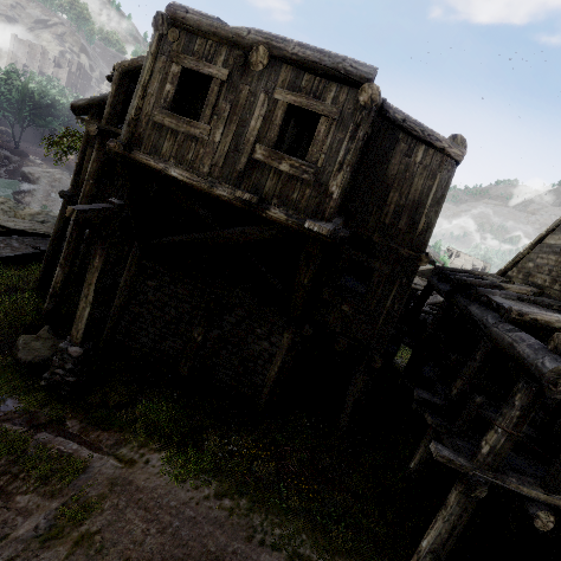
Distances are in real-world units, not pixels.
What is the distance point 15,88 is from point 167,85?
208ft

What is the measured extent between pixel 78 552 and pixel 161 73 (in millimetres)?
8521

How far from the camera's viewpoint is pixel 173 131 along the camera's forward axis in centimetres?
782

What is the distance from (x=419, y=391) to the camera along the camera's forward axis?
30.7 feet

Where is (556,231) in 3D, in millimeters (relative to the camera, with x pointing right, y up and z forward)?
(9395, 1722, 12761)

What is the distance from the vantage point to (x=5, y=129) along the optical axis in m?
68.0

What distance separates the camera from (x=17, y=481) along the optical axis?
6.53m

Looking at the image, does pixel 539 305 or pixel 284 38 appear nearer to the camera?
pixel 284 38

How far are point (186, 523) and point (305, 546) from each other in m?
2.19

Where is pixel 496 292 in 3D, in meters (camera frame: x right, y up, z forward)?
(6.15, -0.31, 10.76)

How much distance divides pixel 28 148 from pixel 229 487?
74781 millimetres

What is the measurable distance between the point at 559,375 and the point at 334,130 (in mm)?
5653

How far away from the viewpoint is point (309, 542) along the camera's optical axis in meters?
7.15

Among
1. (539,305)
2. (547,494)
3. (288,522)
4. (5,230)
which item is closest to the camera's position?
(547,494)

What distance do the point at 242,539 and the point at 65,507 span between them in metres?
2.97

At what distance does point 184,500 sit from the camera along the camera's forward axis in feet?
23.4

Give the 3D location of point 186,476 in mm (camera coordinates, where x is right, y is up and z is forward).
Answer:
(-1861, -3852, 7695)

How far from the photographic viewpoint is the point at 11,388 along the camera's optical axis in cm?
853

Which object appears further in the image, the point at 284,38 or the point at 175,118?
the point at 175,118

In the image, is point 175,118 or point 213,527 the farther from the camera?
point 175,118

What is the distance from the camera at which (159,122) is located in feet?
25.5

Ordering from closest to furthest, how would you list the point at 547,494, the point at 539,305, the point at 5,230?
the point at 547,494 → the point at 539,305 → the point at 5,230

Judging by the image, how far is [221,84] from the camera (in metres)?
7.47
